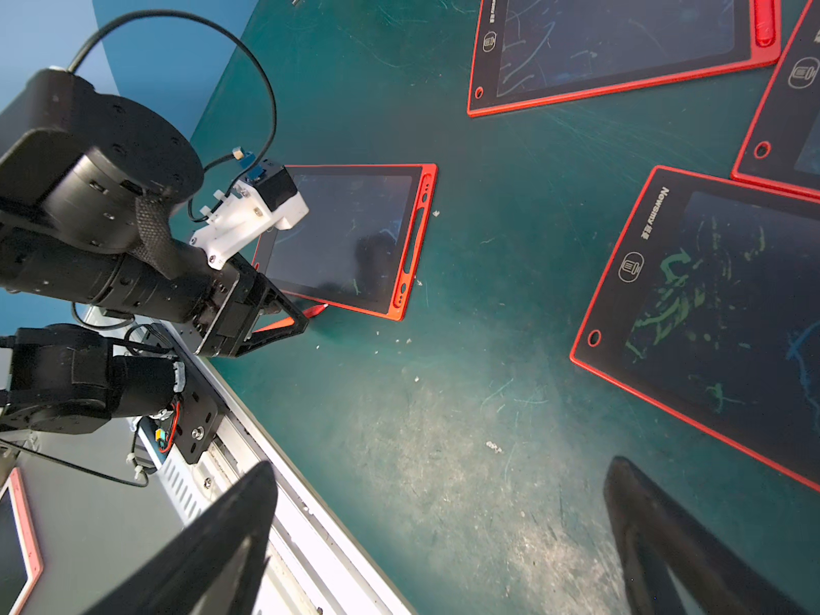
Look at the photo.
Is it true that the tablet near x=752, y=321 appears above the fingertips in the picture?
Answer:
yes
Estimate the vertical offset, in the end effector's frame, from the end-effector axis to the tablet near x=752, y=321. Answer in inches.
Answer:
0.8 inches down
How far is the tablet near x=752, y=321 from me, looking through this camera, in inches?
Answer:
~8.2 inches
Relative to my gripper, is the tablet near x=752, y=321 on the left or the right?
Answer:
right
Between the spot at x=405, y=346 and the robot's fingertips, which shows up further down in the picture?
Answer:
the robot's fingertips
